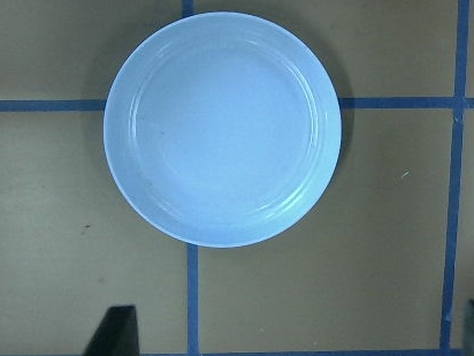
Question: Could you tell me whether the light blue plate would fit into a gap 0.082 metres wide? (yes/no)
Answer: No.

